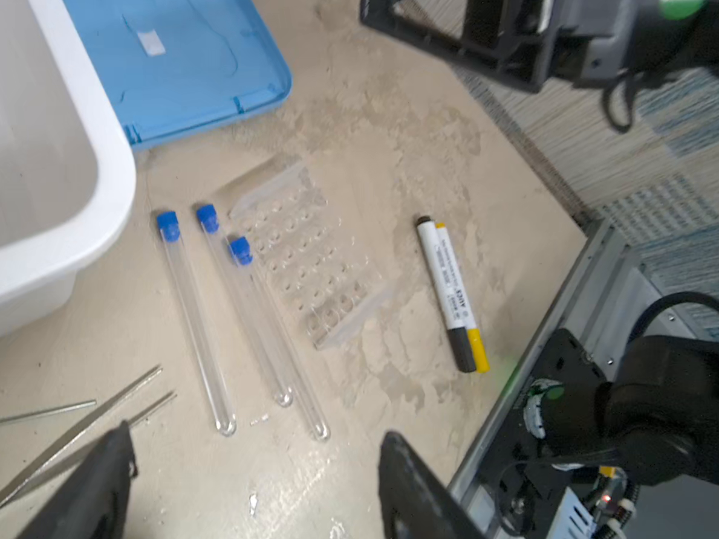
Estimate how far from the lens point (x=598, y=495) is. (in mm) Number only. 469
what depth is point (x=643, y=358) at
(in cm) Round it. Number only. 37
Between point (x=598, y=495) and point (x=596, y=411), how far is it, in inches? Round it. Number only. 4
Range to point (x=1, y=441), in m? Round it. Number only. 0.21
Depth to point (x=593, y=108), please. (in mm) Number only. 578
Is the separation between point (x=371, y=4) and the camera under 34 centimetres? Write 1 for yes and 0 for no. 1
